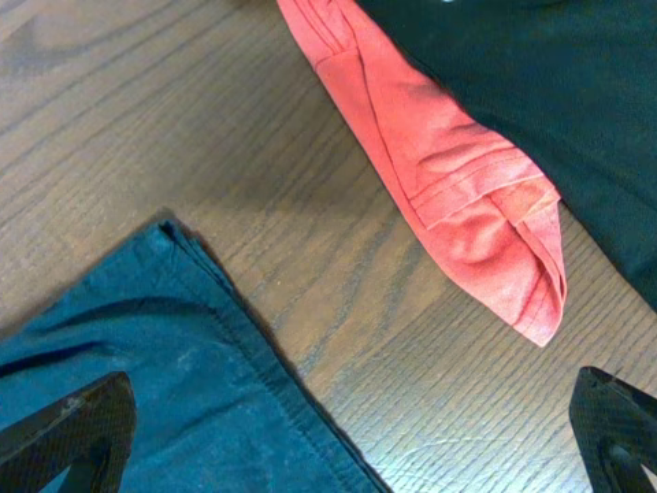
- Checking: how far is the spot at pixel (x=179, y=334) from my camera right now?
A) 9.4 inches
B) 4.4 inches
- A
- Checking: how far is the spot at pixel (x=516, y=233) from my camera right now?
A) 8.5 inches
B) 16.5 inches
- A
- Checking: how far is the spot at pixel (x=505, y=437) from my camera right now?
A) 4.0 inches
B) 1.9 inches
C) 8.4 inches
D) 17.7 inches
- C
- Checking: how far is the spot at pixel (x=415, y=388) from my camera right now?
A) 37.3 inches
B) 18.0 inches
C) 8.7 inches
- C
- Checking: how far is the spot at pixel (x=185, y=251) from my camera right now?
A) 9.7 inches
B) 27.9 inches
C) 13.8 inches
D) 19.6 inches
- A
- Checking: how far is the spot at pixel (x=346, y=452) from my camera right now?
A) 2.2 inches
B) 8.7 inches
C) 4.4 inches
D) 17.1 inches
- B
